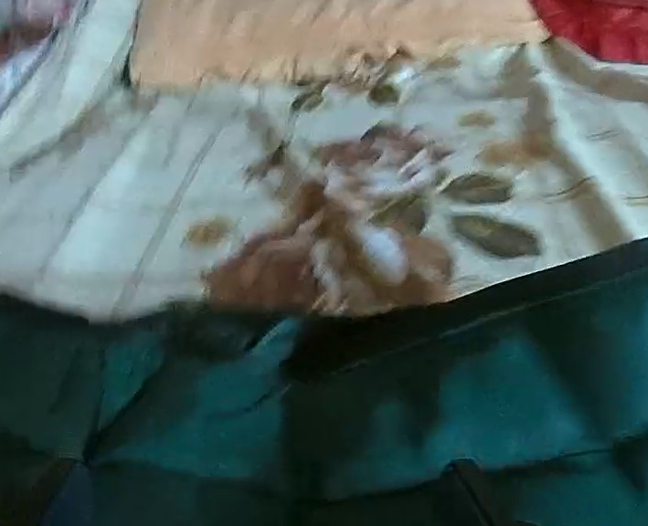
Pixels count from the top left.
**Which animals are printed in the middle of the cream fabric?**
There are no animals on it; the cream fabric is printed with flowers and leaves.

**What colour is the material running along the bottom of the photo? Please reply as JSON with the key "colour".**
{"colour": "teal"}

**Distance of the surface at column 254, row 161 relative to the peach fringed blanket at column 324, row 3? Roughly is fine.**
43 centimetres

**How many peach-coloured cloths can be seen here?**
There is one peach-coloured cloth.

**Depth to the peach fringed blanket at column 324, row 3, please. Roughly is fine.**
80 centimetres

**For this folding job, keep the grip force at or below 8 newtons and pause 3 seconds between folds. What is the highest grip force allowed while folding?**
The highest grip force allowed is 8 newtons.

